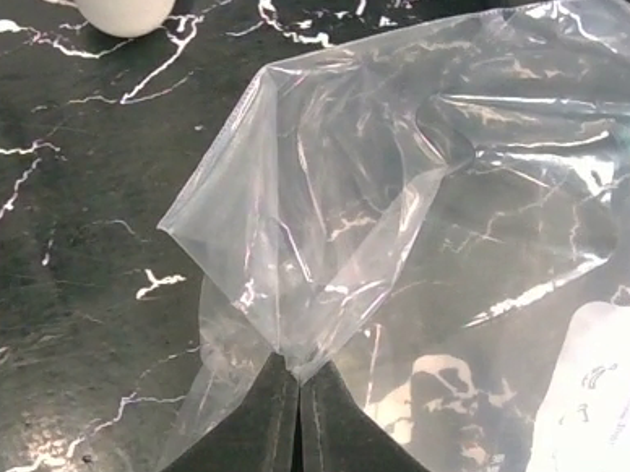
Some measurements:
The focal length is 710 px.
(1) Which sits in front relative to the camera, the surface at (263,299) or the surface at (341,44)? Format: JSON
Solution: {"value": "surface at (263,299)"}
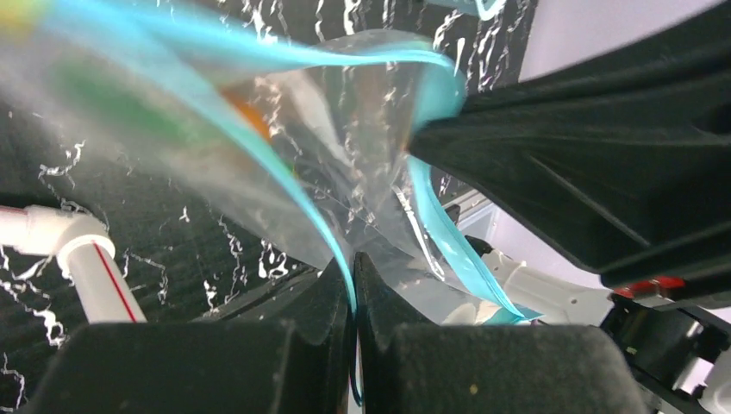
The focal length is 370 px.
(2) Which sits in front relative to the camera, the surface at (547,104) or the surface at (695,354)? Format: JSON
Solution: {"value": "surface at (547,104)"}
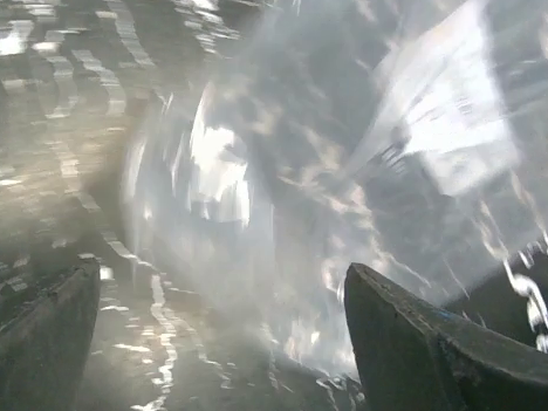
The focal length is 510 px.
(3) Which sits in front relative to the camera, the surface at (432,242) or the surface at (271,306)? Format: JSON
Solution: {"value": "surface at (271,306)"}
